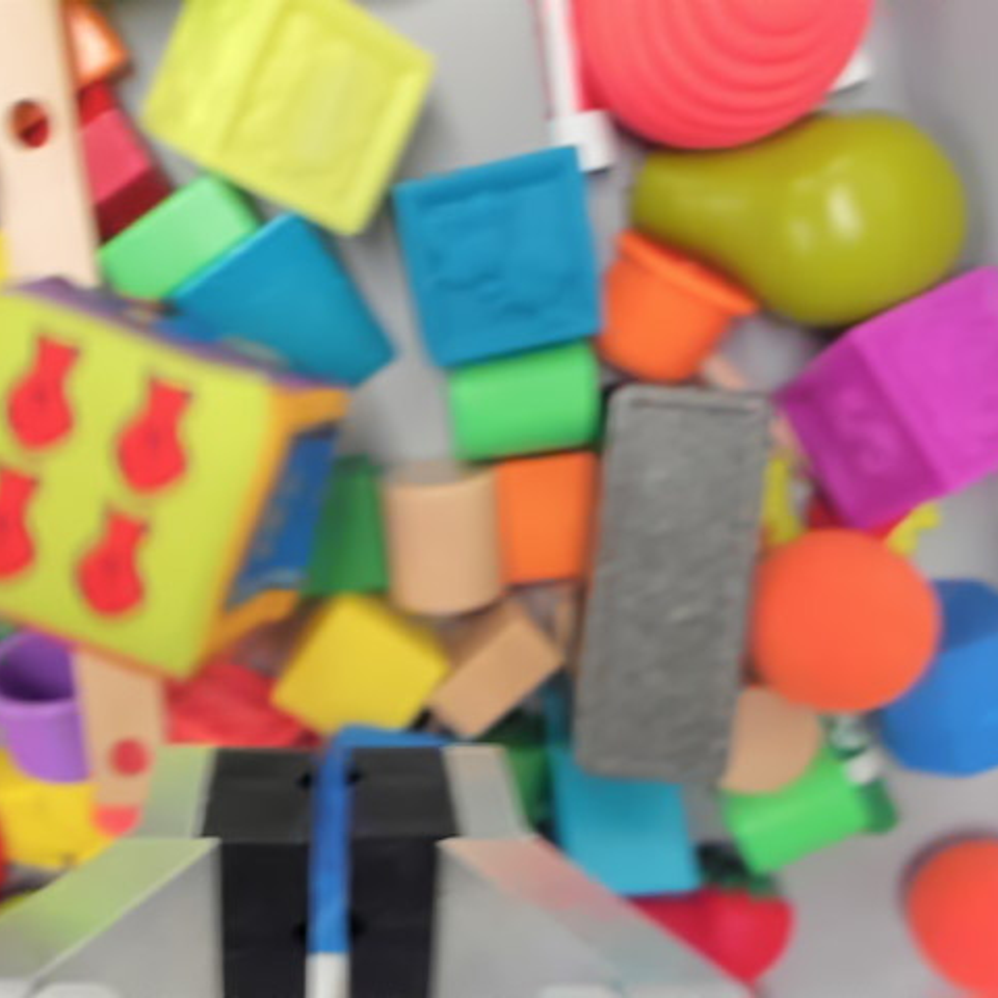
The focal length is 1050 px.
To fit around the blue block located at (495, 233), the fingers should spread 5 centimetres.
